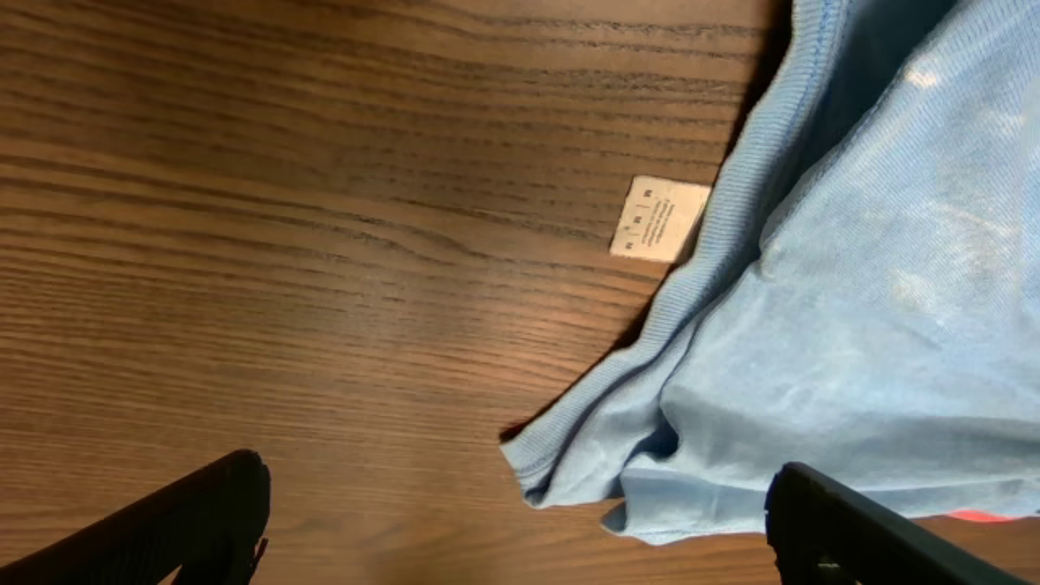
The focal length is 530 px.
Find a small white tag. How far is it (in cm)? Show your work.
Position in the image: (667, 202)
Edges: (647, 259), (673, 180)
Size in pixels = sqrt((673 - 647)**2 + (259 - 180)**2) = 83 px
Real size ~ 2.6 cm
Depth = focal length * real size / size in pixels = 530 * 2.6 / 83 = 16.6 cm
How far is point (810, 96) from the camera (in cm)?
13.7
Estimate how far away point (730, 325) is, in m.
0.173
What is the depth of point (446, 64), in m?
0.129
